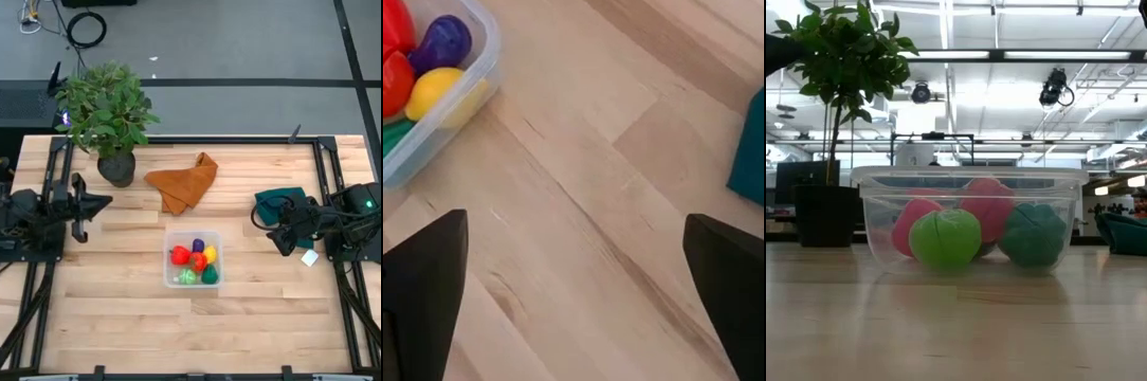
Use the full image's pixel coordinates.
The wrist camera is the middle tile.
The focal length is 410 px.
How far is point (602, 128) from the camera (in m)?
0.30
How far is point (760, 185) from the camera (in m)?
0.24
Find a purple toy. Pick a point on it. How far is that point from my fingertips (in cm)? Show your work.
Where the fingertips would meet: at (575, 231), depth ≈ 10.9 cm
Purple toy: at (441, 43), depth ≈ 30.5 cm
Ahead = object depth - fingertip depth = 30.5 - 10.9 = 19.6 cm
Right of the fingertips ≈ -8.1 cm
Down from the fingertips ≈ -10.7 cm
Straight-line distance = √(ahead² + right² + down²) = √(19.6² + (-8.1)² + (-10.7)²) = 23.8 cm
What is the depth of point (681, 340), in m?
0.26
